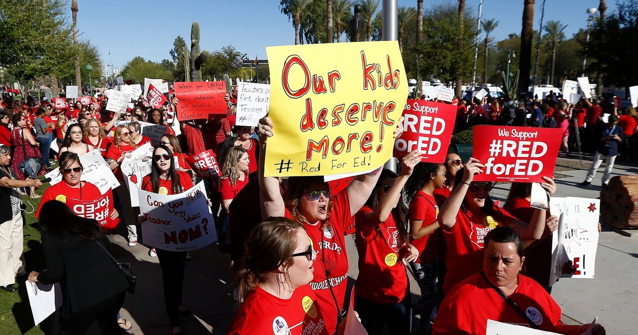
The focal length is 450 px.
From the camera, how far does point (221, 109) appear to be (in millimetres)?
8625

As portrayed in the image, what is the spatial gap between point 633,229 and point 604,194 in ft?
2.49

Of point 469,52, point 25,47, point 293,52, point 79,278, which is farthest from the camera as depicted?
point 469,52

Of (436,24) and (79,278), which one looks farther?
(436,24)

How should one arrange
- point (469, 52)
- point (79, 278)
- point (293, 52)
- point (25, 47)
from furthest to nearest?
point (469, 52)
point (25, 47)
point (79, 278)
point (293, 52)

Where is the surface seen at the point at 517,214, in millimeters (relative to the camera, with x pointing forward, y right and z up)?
(3781, 1660, -389)

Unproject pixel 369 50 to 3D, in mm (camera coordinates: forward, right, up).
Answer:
(2848, 320, 738)

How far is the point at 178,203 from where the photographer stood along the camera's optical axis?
4.81m

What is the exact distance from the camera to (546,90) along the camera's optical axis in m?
27.2

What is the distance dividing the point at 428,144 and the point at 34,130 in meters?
16.7

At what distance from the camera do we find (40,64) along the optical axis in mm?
24562

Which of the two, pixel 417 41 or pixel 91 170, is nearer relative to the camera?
pixel 91 170

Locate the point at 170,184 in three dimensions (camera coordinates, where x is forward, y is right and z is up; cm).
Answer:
(520, -170, -20)

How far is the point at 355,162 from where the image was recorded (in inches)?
113

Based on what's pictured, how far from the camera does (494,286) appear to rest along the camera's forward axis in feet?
8.66

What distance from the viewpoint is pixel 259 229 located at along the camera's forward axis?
2.37 m

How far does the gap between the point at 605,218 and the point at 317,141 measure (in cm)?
732

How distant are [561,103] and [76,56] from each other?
117 feet

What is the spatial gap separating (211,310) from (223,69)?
46.7 metres

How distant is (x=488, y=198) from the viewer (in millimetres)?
3717

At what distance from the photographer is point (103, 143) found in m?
8.38

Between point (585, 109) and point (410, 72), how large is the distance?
26.4 metres

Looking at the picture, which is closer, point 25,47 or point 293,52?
point 293,52
